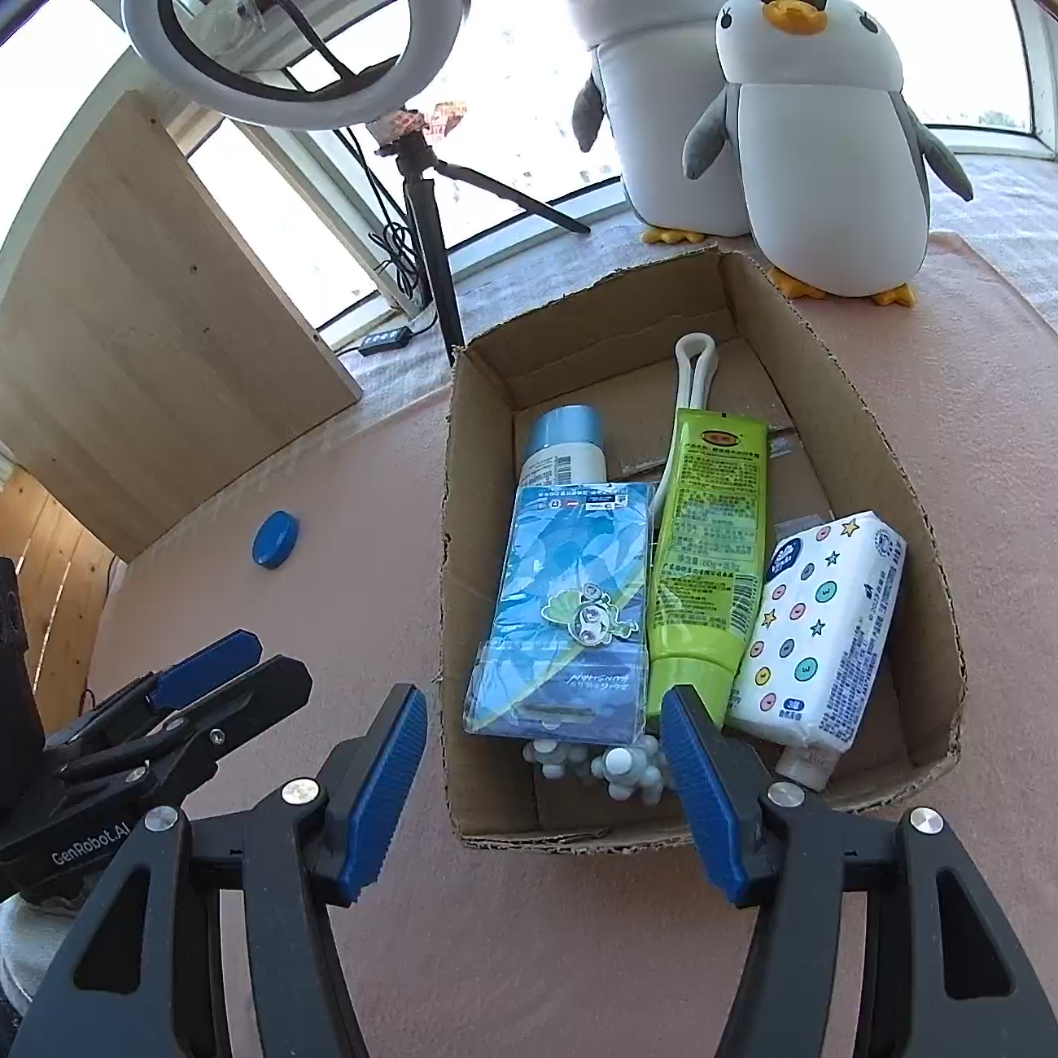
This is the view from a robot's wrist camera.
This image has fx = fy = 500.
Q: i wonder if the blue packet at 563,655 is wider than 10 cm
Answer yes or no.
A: no
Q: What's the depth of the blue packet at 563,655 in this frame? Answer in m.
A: 0.169 m
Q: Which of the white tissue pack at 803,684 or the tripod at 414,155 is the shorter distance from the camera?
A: the white tissue pack
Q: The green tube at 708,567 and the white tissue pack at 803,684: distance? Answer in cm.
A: 6.4 cm
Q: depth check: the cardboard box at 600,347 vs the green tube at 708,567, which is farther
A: the cardboard box
